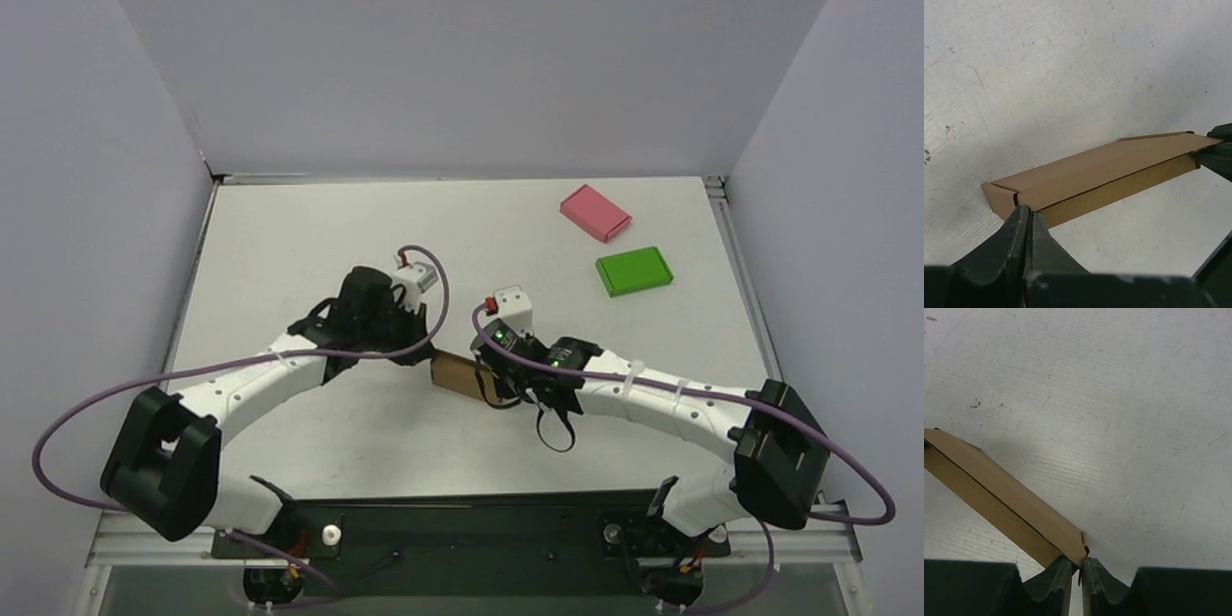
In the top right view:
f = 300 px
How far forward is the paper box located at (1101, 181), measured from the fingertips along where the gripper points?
About 2.6 cm
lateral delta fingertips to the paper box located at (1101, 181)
Right: 4.0 cm
